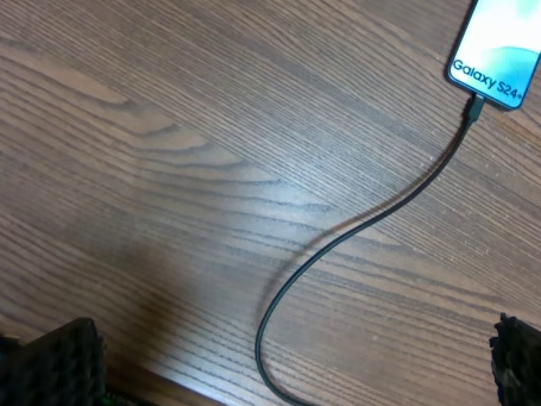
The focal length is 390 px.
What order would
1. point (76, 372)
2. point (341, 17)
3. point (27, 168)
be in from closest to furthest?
point (76, 372) < point (27, 168) < point (341, 17)

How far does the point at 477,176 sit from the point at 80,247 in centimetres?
33.7

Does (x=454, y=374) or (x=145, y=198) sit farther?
(x=454, y=374)

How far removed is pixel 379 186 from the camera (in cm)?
32.6

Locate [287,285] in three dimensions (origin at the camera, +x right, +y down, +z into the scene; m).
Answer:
(0.014, 0.067, 0.316)

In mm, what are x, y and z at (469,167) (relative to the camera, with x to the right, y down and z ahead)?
(176, -31, 334)

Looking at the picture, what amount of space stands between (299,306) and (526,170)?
0.24 metres

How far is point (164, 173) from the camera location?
310 millimetres

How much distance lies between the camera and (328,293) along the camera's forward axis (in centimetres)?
32.2

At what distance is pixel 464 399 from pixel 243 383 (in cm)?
19.8

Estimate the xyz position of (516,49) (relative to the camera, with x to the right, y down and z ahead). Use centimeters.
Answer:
(21.7, -13.5, 32.9)

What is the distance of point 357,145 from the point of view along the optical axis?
325 millimetres

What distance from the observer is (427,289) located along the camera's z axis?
0.33m

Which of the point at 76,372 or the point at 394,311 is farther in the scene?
the point at 394,311

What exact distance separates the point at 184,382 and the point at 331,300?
13.6 centimetres

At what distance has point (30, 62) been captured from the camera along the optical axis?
0.30 meters

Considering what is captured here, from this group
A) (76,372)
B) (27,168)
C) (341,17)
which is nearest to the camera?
(76,372)

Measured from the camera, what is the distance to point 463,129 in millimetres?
332

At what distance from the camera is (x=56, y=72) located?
0.30 metres

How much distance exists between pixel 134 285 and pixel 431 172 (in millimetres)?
264

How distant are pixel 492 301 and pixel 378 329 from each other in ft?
0.36

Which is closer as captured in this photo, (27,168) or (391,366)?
(27,168)

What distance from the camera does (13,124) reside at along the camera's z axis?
30.1 cm
